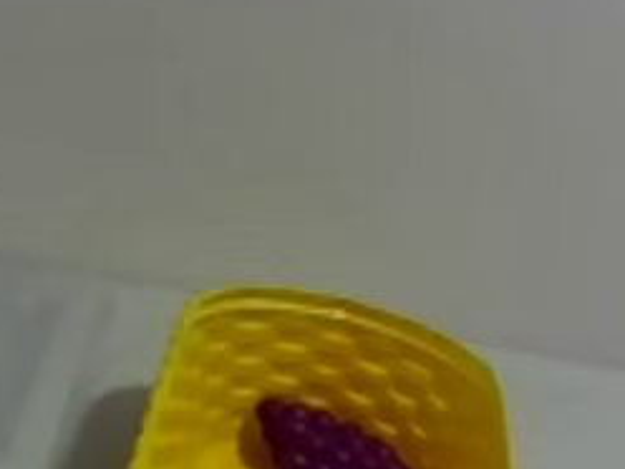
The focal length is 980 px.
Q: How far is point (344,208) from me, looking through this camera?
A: 74.7 centimetres or so.
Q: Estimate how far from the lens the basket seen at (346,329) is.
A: 59.9 centimetres from the camera.
